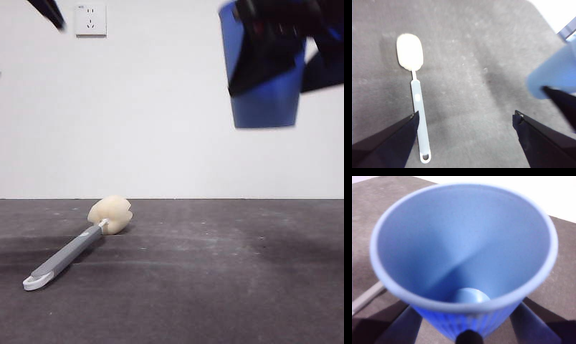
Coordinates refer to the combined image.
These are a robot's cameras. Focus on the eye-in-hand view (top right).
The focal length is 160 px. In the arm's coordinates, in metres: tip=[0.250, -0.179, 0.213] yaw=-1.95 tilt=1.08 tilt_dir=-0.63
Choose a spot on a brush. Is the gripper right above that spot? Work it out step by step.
Brush: pixel (418, 104)
Going straight down, the gripper lands at: (419, 165)
Gap right in the picture ≈ -0.024 m
Gap up in the picture ≈ 0.108 m
Picture right, in the arm's axes = (cos(yaw), sin(yaw)) = (cos(-1.95), sin(-1.95)) = (-0.370, -0.929)
Picture up, in the arm's axes = (-sin(yaw), cos(yaw)) = (0.929, -0.370)
Move = gap right × picture right + gap up × picture up = -0.024 × (-0.370, -0.929) + 0.108 × (0.929, -0.370) = (0.109, -0.018) m
Goal = tip + move = (0.250, -0.179) + (0.109, -0.018) = (0.359, -0.197) m
Length of the move = √(0.109² + (-0.018)²) = 0.110 m
Lined up (within 0.02 m)? 0.110 ≥ 0.02, so no
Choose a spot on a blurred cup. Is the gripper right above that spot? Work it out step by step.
Blurred cup: pixel (559, 71)
Going straight down, the gripper lands at: (419, 165)
Gap right in the picture ≈ 0.128 m
Gap up in the picture ≈ 0.084 m
Picture right, in the arm's axes = (cos(yaw), sin(yaw)) = (cos(-1.95), sin(-1.95)) = (-0.370, -0.929)
Picture up, in the arm's axes = (-sin(yaw), cos(yaw)) = (0.929, -0.370)
Move = gap right × picture right + gap up × picture up = 0.128 × (-0.370, -0.929) + 0.084 × (0.929, -0.370) = (0.031, -0.150) m
Goal = tip + move = (0.250, -0.179) + (0.031, -0.150) = (0.281, -0.329) m
Length of the move = √(0.031² + (-0.150)²) = 0.153 m
Lined up (within 0.02 m)? 0.153 ≥ 0.02, so no
